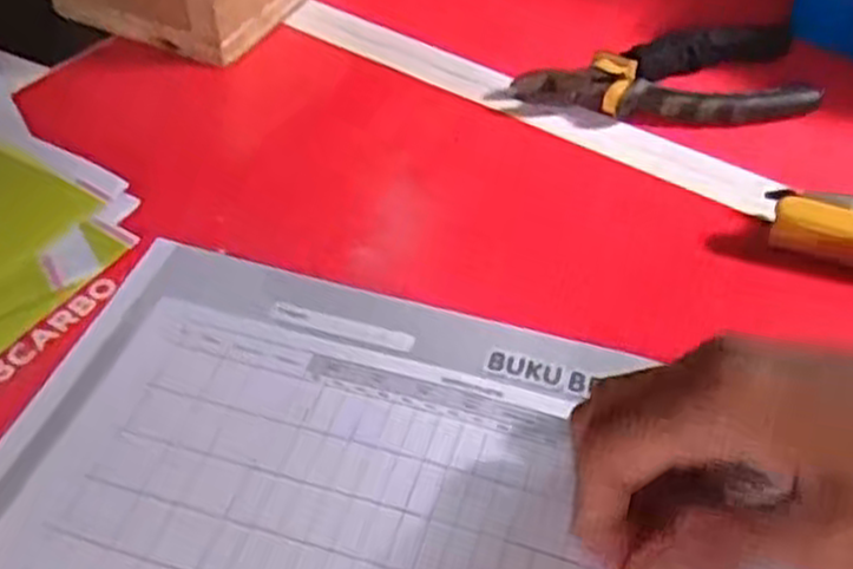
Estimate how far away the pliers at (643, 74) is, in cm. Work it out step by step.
Edges: (511, 99), (810, 85)
Physical span across the line of sight ≈ 15.6 cm
Apparent span = √((810 - 511)² + (99 - 85)²) = 299 px
Focal length ≈ 920 px
Distance from the camera = focal length × physical span / apparent span = 920 × 15.6 / 299 = 48.0 cm
